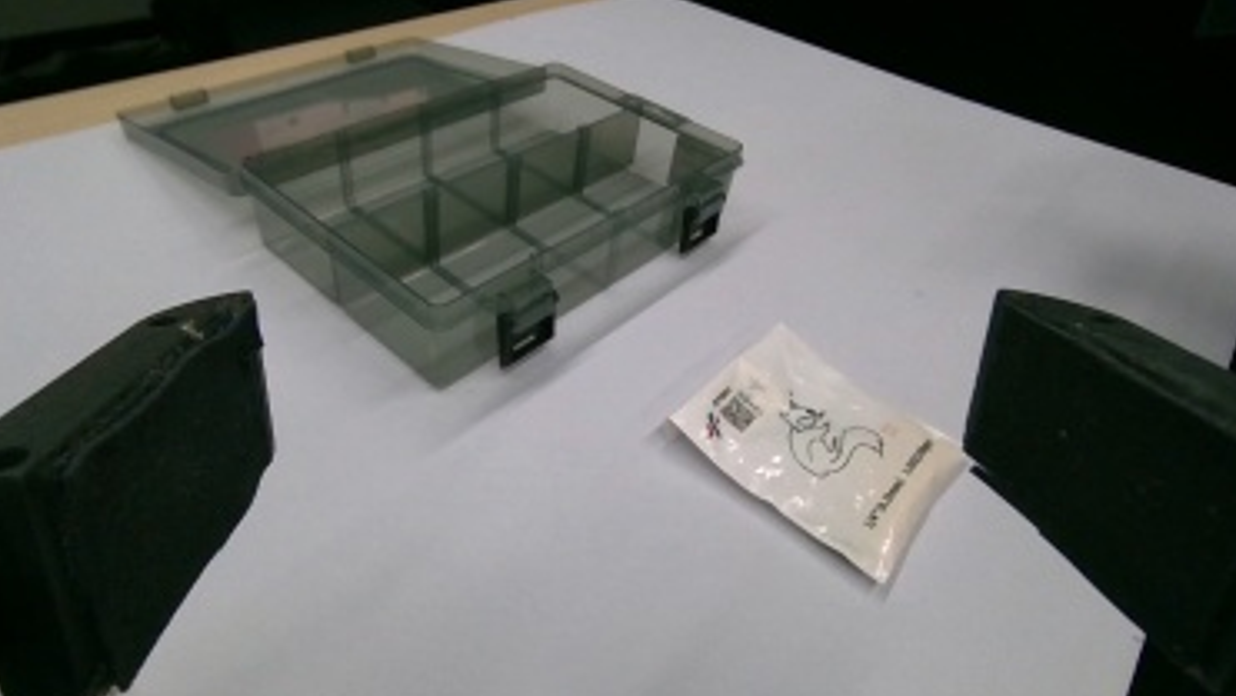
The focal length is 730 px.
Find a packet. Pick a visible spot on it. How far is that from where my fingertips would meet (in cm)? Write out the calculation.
Where the fingertips would meet: pixel (637, 329), depth ≈ 11.2 cm
Packet: pixel (854, 471), depth ≈ 24.9 cm
Ahead = object depth - fingertip depth = 24.9 - 11.2 = 13.7 cm
Right of the fingertips ≈ 8.7 cm
Down from the fingertips ≈ 5.1 cm
Straight-line distance = √(ahead² + right² + down²) = √(13.7² + 8.7² + 5.1²) = 17.0 cm
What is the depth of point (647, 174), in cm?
40.3
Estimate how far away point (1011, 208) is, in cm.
42.8
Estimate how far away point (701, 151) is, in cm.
37.3
